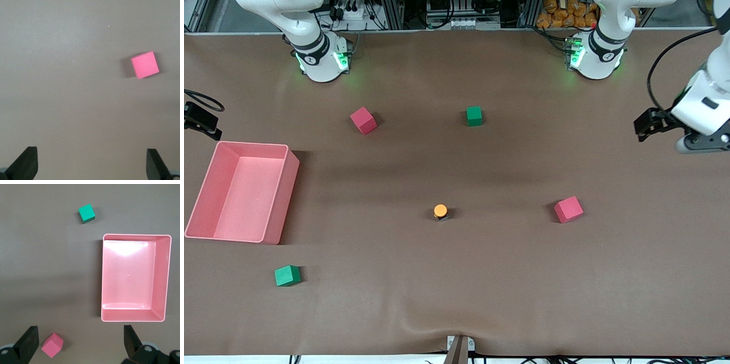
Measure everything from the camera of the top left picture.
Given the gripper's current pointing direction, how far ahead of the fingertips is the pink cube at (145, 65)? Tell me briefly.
Something like 34.7 cm.
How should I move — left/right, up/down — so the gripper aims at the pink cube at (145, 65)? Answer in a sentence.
The move is 12.1 cm to the right and 9.5 cm up.
